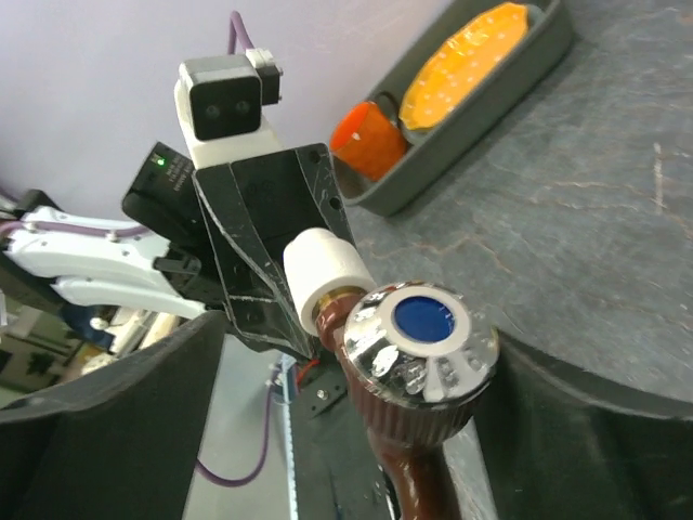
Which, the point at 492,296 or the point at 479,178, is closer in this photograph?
the point at 492,296

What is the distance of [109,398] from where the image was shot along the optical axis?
0.08 metres

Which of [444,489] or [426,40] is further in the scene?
[426,40]

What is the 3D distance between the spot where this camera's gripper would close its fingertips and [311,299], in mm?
29

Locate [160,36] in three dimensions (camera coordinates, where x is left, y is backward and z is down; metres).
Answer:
(0.261, -0.595, -0.319)

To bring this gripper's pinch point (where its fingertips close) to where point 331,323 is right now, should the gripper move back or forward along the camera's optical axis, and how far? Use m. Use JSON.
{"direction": "forward", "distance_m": 0.020}

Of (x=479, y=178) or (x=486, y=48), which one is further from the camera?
(x=486, y=48)

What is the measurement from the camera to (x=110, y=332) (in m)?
1.33

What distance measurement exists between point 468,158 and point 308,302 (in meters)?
0.39

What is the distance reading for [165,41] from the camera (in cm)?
60.0

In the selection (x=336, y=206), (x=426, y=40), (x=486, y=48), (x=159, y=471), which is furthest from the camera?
(x=426, y=40)

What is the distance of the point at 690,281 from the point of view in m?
0.27

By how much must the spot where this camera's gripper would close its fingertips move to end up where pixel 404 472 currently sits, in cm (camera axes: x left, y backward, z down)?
(-1.9, 2.7, 4.0)

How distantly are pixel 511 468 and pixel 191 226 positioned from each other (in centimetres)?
29.8

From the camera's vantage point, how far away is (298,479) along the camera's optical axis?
443 millimetres

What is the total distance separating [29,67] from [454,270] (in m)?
0.64

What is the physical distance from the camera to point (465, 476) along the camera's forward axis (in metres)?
0.31

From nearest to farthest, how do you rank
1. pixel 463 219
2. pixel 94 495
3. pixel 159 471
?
pixel 94 495 → pixel 159 471 → pixel 463 219

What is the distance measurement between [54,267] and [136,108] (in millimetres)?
325

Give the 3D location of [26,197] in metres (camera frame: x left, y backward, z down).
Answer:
(0.341, -0.450, -0.068)

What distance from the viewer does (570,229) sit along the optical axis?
350mm

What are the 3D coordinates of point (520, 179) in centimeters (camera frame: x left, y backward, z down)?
(-17.6, -42.2, -8.2)

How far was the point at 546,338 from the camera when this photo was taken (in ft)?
1.05

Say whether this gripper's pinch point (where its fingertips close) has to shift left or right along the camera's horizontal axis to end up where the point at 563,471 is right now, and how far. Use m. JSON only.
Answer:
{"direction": "right", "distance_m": 0.042}

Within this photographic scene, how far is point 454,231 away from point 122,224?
1.120 feet

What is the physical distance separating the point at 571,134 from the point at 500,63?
0.352 ft

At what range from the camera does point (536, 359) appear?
98 mm
